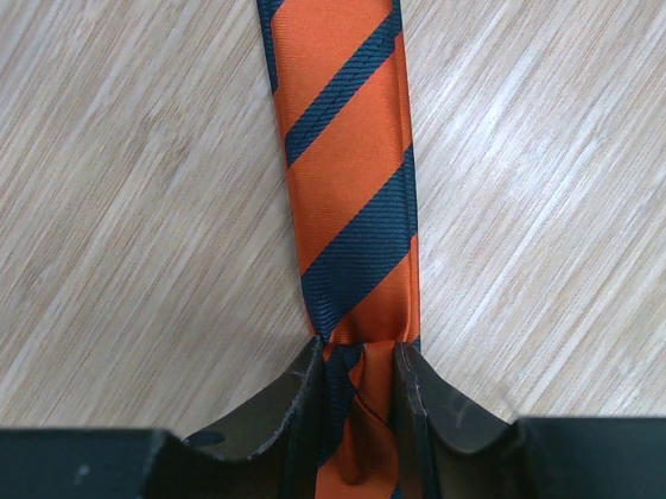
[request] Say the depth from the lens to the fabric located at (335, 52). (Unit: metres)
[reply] 0.135 m
